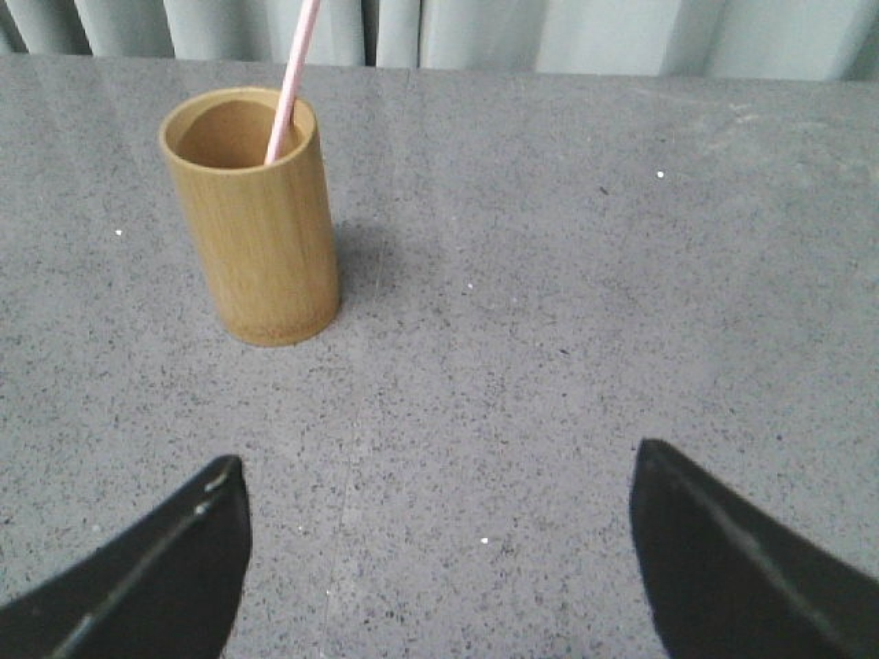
depth reading for the cup seen at [257, 218] ... 0.337 m
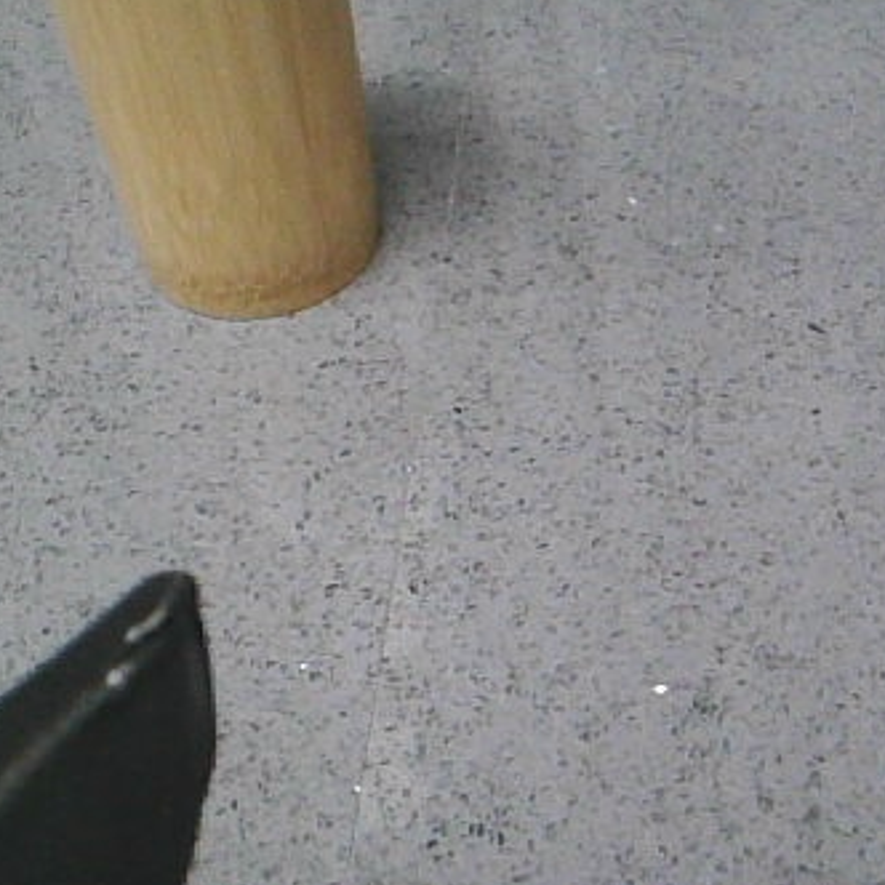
depth reading for the cup seen at [214, 59] ... 0.332 m
